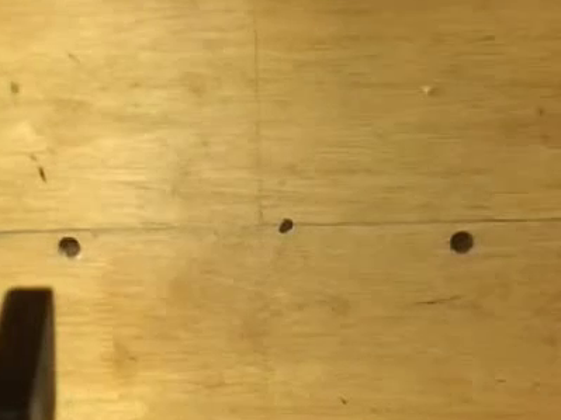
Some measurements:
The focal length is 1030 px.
distance from camera to the spot at (162,238), in millimeters? Digits only. -> 419
What distance is the spot at (165,191) from the camera at, in millimeters? Digits only. -> 414
For the log: distance between the spot at (165,191) and the spot at (439,170), in millimeters? Digits only. -> 108
How far is the spot at (162,238) from the spot at (411,146), in millimeters? Digits only. -> 105
Tell me the distance from the camera to the spot at (411,146). Use millimeters. Digits only. -> 410
What's the straight distance from the spot at (94,319) over to the spot at (322,20), in millimeters? Digits only. -> 154
